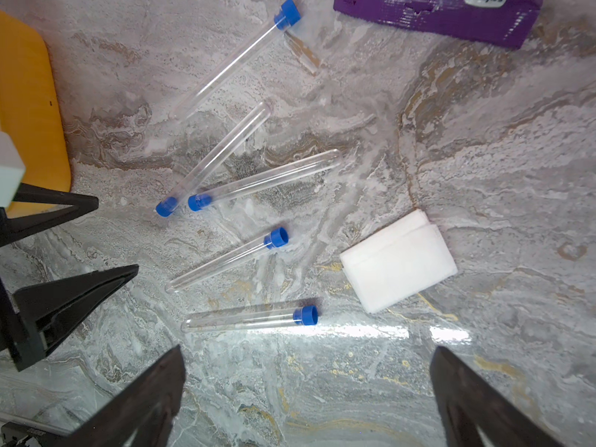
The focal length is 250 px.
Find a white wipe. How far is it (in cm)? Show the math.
Position in the image: (401, 261)
Edge pixels: (352, 285), (442, 238)
Size in pixels = sqrt((442 - 352)^2 + (285 - 238)^2) = 102 px
Physical size ≈ 7.7 cm
Depth = focal length * physical size / size in pixels = 250 * 7.7 / 102 = 18.9 cm
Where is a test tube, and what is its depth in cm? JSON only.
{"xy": [327, 160], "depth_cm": 21.2}
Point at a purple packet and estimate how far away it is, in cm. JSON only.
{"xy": [498, 22], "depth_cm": 16.2}
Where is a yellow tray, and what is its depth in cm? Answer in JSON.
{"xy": [6, 50], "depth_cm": 29.0}
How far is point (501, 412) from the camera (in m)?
0.065
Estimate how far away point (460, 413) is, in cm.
7.9
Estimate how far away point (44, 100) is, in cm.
31.3
